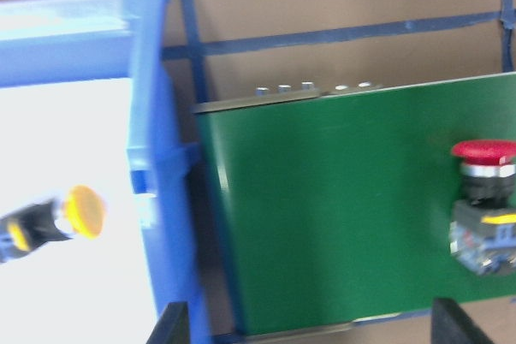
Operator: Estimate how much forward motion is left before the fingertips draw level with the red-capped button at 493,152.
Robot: 8.4 centimeters.
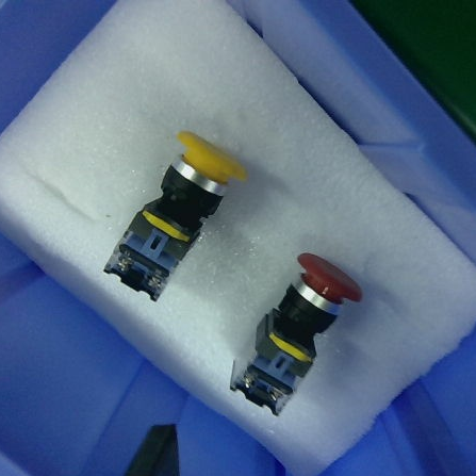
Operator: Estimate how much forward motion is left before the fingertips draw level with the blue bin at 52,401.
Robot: 5.1 centimeters.
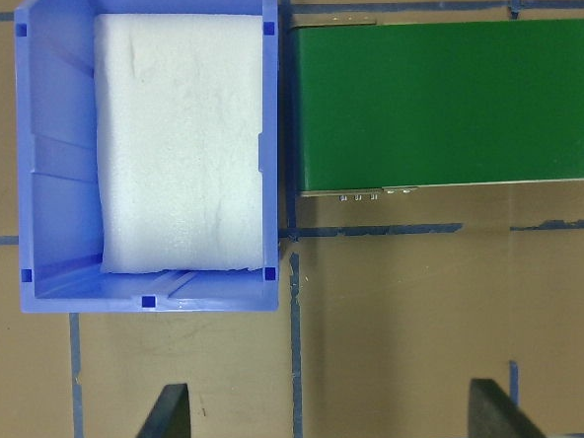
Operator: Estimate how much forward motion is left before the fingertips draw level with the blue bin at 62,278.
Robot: 23.4 centimeters.
